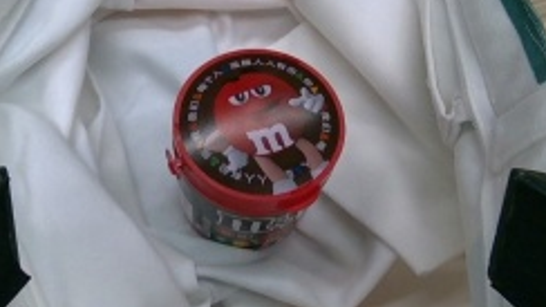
A gripper closing on the red candy tin needs an opening of about 6.0 centimetres.
